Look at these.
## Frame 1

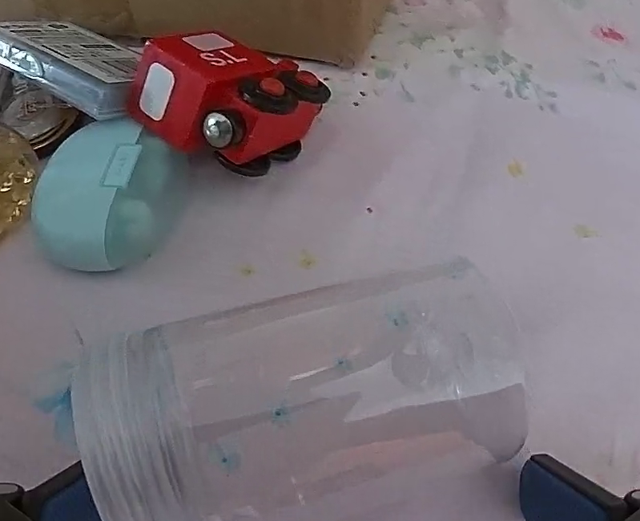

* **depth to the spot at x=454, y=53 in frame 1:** 245 millimetres.
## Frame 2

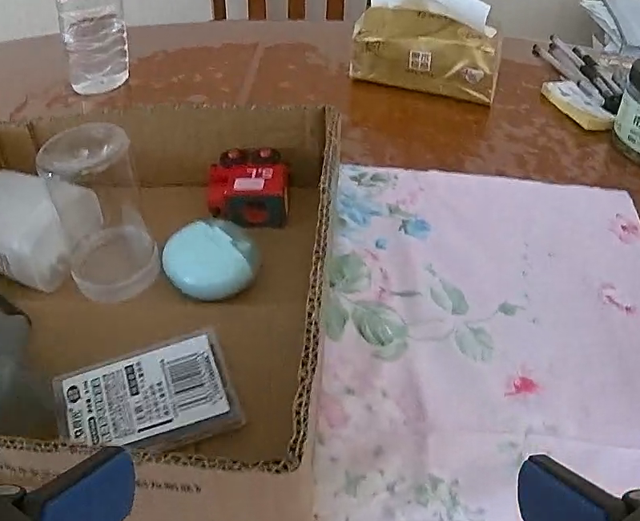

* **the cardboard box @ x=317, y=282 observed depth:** 252 millimetres.
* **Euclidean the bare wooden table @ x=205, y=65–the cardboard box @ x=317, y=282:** 406 millimetres.
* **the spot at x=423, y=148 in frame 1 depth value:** 212 millimetres.
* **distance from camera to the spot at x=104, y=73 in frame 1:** 189 millimetres.
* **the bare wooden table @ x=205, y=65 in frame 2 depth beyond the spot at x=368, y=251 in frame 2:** 202 millimetres.
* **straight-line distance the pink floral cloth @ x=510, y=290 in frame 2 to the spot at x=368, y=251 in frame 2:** 92 millimetres.
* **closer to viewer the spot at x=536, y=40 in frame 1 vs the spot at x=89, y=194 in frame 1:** The spot at x=89, y=194 in frame 1.
